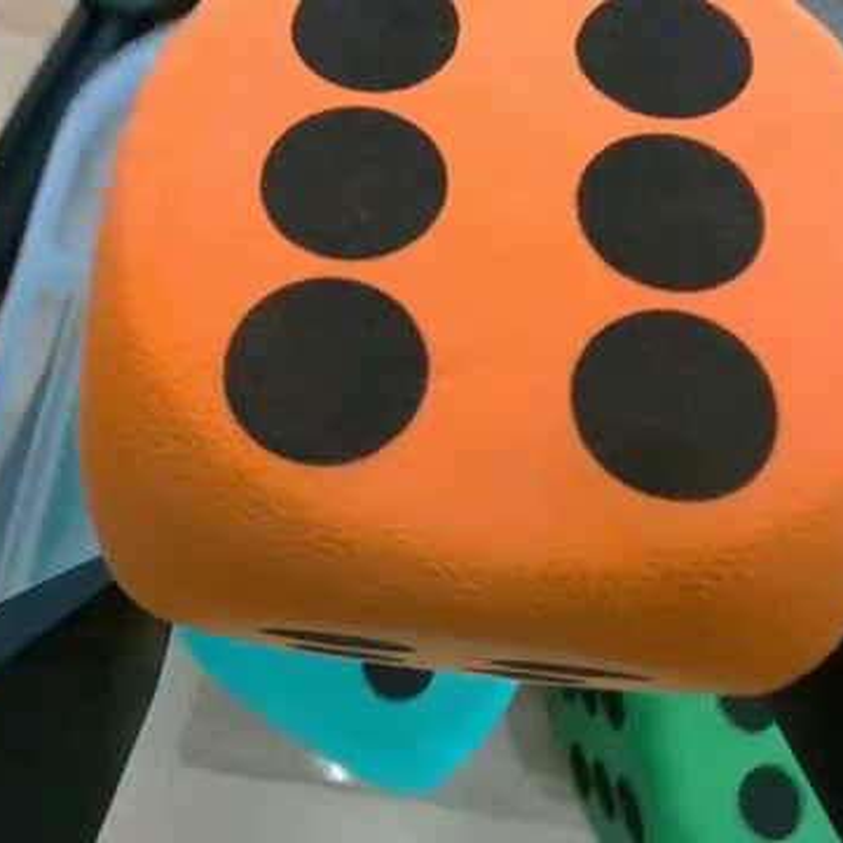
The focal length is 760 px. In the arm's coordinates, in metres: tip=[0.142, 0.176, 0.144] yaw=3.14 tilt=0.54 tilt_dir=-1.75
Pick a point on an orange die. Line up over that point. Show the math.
Orange die: pixel (506, 354)
Where the gripper would land: (456, 560)
Error right in the picture ≈ -0.005 m (as if seen from straight overhead; perspective puts the point's pixel right of the landing spot)
Error up in the picture ≈ 0.016 m
Picture right, in the arm's axes = (cos(yaw), sin(yaw)) = (cos(3.14), sin(3.14)) = (-1.000, 0.002)
Picture up, in the arm's axes = (-sin(yaw), cos(yaw)) = (-0.002, -1.000)
Move = error right × picture right + error up × picture up = -0.005 × (-1.000, 0.002) + 0.016 × (-0.002, -1.000) = (0.005, -0.016) m
Target = tip + move = (0.142, 0.176) + (0.005, -0.016) = (0.147, 0.160) m
Length of the move = √(0.005² + (-0.016)²) = 0.017 m
Already lined up (within 0.02 m)? 0.017 < 0.02, so yes
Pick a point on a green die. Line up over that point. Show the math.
Green die: pixel (689, 776)
Where the gripper would land: (456, 560)
Error right in the picture ≈ 0.070 m
Error up in the picture ≈ -0.051 m
Picture right, in the arm's axes = (cos(yaw), sin(yaw)) = (cos(3.14), sin(3.14)) = (-1.000, 0.002)
Picture up, in the arm's axes = (-sin(yaw), cos(yaw)) = (-0.002, -1.000)
Move = error right × picture right + error up × picture up = 0.070 × (-1.000, 0.002) + (-0.051) × (-0.002, -1.000) = (-0.070, 0.051) m
Target = tip + move = (0.142, 0.176) + (-0.070, 0.051) = (0.072, 0.227) m
Length of the move = √((-0.070)² + 0.051²) = 0.087 m
Already lined up (within 0.02 m)? 0.087 ≥ 0.02, so no
